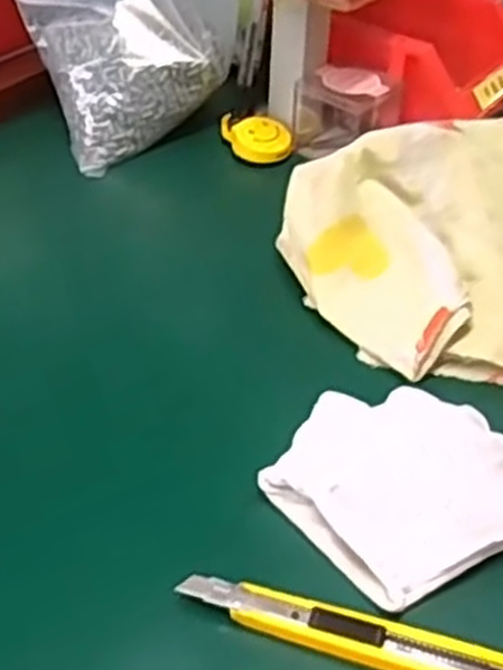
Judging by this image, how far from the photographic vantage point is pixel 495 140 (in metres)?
0.53

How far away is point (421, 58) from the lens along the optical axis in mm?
611

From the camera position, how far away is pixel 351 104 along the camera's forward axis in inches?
23.40

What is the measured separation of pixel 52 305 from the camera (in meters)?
0.58

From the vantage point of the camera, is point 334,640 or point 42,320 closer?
point 334,640

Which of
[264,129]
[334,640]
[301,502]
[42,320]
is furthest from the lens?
[264,129]

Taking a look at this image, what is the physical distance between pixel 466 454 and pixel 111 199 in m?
0.34

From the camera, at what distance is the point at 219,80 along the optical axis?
0.64 metres

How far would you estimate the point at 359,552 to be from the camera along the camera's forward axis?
0.38 metres

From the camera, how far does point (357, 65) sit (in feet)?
2.08

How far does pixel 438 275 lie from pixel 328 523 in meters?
0.17

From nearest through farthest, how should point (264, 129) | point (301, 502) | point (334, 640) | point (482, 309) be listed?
1. point (334, 640)
2. point (301, 502)
3. point (482, 309)
4. point (264, 129)

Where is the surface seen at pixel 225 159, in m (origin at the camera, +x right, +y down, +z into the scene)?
(-0.019, -0.127, 0.642)

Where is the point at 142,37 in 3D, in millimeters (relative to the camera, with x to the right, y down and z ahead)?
(-76, -207, 613)

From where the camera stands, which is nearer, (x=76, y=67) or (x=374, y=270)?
(x=374, y=270)

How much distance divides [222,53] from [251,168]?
0.278 ft

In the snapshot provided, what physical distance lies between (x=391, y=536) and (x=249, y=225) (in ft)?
0.92

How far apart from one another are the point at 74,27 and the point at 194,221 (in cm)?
17.0

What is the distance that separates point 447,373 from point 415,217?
0.308ft

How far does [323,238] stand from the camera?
1.670 feet

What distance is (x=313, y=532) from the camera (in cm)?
39.1

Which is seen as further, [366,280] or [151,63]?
[151,63]

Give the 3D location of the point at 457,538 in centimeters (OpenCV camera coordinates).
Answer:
(8.7, 8.6, 38.1)
